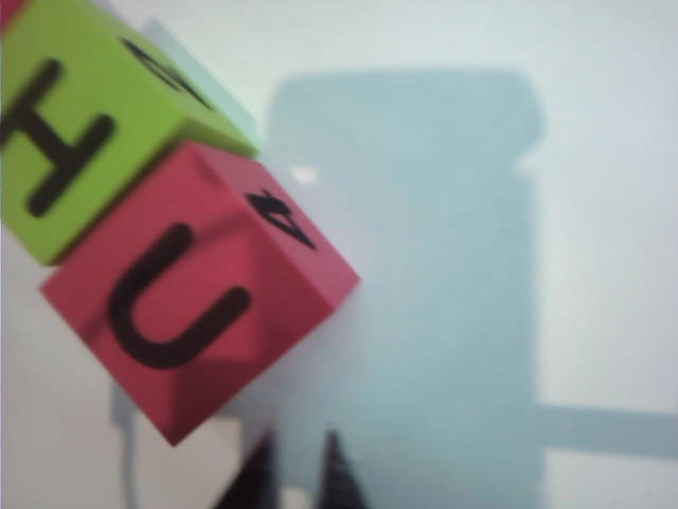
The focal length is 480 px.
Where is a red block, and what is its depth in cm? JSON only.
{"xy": [206, 275], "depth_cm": 10.6}
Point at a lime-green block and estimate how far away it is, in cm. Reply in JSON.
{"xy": [97, 103], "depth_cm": 11.2}
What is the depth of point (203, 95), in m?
0.154
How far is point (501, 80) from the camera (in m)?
0.144
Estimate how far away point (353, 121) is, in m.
0.152
